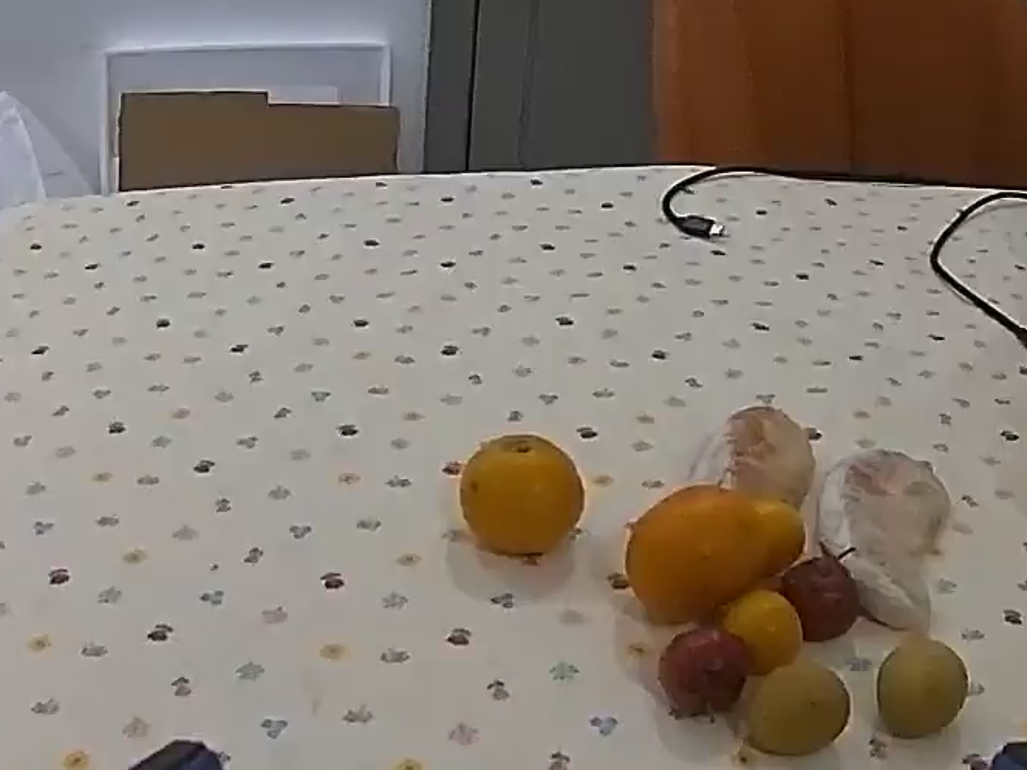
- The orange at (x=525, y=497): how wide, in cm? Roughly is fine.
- About 4 centimetres, judging by the image.
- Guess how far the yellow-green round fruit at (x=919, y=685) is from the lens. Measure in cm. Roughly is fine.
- Depth: 31 centimetres.
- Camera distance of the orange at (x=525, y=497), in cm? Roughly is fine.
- Approximately 36 centimetres.
